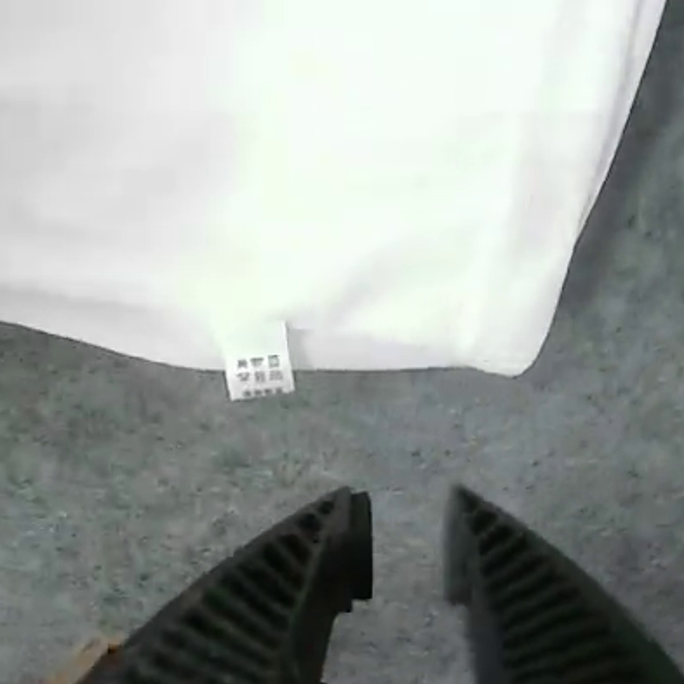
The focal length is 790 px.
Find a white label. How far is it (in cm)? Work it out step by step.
Location: (260, 369)
Edges: (251, 325), (262, 396)
Size in pixels = √((262 - 251)² + (396 - 325)²) = 72 px
Actual size ≈ 1.9 cm
Depth = focal length · actual size / size in pixels = 790 · 1.9 / 72 = 20.8 cm
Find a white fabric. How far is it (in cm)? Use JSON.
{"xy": [140, 178], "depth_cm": 17.8}
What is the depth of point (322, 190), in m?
0.178
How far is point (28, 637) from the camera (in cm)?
23.8
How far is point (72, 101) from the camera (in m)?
0.172
